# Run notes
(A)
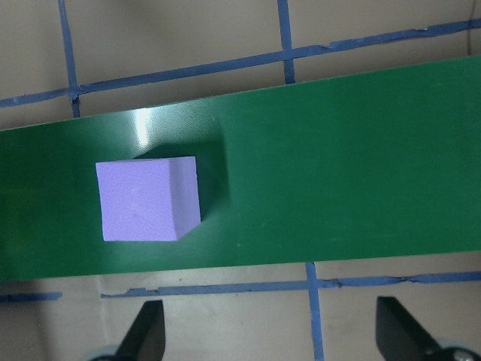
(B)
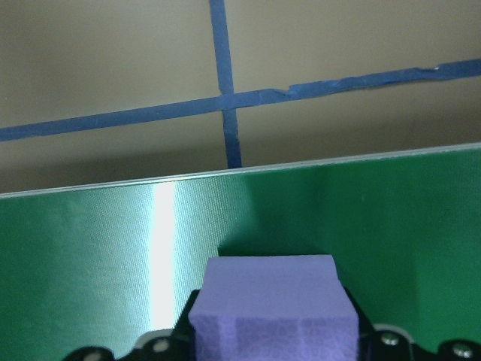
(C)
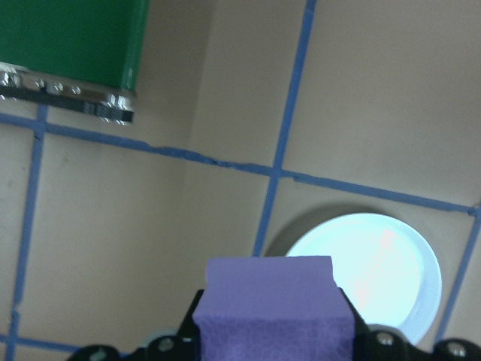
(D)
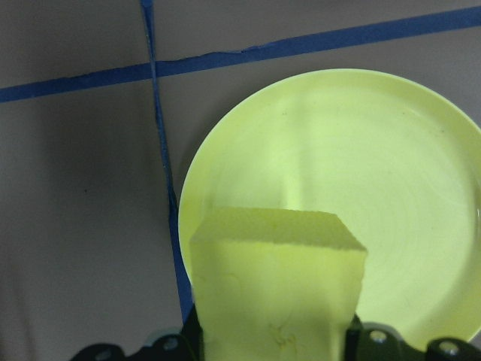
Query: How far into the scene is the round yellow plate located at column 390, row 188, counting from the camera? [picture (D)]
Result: 20.7 centimetres
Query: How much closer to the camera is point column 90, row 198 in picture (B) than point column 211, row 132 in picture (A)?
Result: 11.4 centimetres
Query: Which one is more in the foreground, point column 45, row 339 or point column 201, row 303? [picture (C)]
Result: point column 201, row 303
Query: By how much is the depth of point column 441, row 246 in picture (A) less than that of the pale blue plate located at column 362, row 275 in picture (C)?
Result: 11.5 centimetres
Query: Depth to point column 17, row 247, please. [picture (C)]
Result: 36.2 centimetres
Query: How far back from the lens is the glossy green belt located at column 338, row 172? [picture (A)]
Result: 28.7 centimetres
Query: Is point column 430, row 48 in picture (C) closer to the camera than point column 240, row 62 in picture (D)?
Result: no
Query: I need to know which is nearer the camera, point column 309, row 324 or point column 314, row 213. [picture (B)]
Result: point column 309, row 324
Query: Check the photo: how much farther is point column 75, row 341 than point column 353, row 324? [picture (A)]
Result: 6.2 centimetres
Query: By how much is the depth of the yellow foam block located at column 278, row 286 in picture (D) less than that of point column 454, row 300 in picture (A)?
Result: 23.1 centimetres
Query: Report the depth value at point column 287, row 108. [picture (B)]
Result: 23.0 centimetres
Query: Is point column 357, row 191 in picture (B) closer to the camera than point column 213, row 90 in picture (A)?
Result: yes
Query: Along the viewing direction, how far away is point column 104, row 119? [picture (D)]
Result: 24.4 centimetres
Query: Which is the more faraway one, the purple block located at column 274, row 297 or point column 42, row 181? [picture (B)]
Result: point column 42, row 181
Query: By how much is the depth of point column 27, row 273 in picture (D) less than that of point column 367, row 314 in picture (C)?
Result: 11.8 centimetres
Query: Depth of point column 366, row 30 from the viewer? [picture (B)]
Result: 21.5 centimetres
